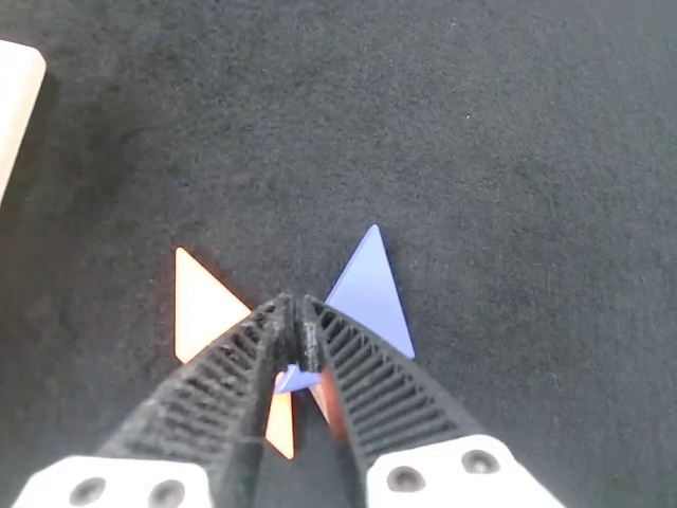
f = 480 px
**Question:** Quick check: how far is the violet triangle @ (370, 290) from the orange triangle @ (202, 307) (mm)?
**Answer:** A straight line from the violet triangle @ (370, 290) to the orange triangle @ (202, 307) would be 56 mm long.

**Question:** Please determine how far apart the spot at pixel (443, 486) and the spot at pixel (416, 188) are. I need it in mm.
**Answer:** The spot at pixel (443, 486) and the spot at pixel (416, 188) are 136 mm apart.

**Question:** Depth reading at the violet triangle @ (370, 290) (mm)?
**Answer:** Seen from the camera, the violet triangle @ (370, 290) lies at a depth of 163 mm.

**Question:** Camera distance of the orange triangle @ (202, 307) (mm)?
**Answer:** Relative to the camera, the orange triangle @ (202, 307) sits at a depth of 160 mm.

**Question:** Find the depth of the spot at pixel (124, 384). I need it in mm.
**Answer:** From where the picture was taken, the spot at pixel (124, 384) is about 152 mm away.

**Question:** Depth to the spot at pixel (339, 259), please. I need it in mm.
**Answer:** The spot at pixel (339, 259) appears at a camera distance of 178 mm.

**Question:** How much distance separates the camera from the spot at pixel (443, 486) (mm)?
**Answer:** The image puts the spot at pixel (443, 486) at a depth of 73 mm.

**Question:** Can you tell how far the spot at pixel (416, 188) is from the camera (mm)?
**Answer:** The estimated depth of the spot at pixel (416, 188) from the camera is 194 mm.

